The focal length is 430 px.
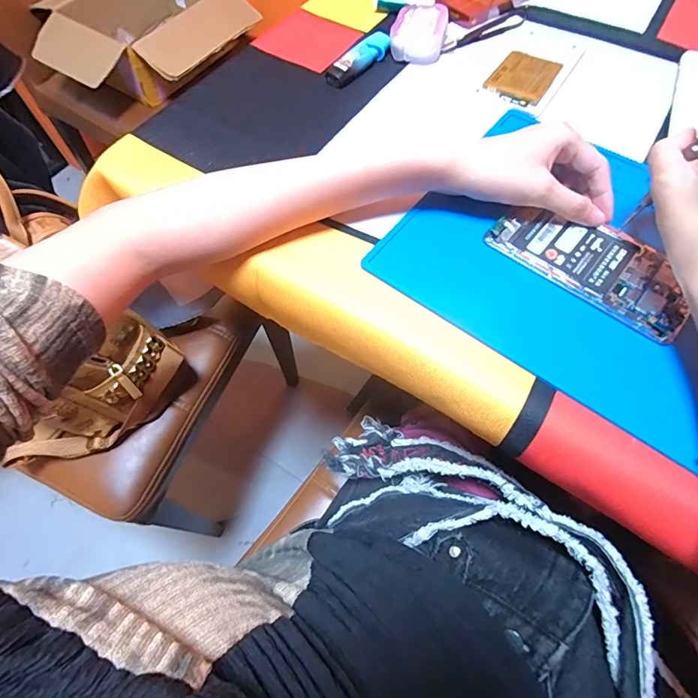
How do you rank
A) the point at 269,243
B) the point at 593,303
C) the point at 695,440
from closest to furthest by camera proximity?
the point at 695,440 → the point at 593,303 → the point at 269,243

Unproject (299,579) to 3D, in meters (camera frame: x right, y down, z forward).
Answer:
(-0.035, 0.164, 0.303)

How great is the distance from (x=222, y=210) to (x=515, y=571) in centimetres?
32.8

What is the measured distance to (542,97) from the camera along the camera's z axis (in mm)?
403

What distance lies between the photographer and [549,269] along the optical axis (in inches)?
11.97

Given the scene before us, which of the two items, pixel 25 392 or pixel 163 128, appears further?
pixel 163 128

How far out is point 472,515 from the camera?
0.324 meters

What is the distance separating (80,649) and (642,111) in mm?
575

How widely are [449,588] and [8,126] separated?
0.777 meters

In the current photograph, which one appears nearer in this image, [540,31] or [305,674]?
[305,674]

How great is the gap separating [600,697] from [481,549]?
4.38 inches

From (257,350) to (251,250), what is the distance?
794mm

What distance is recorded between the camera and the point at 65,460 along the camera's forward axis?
0.555 metres

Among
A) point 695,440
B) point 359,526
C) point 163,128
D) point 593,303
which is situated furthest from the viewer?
point 163,128

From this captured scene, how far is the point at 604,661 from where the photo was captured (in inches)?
11.61

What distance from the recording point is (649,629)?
0.280 m

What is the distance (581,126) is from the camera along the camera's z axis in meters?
0.400

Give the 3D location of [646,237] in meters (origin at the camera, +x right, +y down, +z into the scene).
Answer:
(0.228, -0.085, 0.326)

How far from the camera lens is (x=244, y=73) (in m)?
0.442

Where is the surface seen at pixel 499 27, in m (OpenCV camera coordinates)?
(0.162, -0.346, 0.458)

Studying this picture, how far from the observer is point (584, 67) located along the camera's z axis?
424 millimetres

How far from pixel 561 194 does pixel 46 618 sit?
371mm
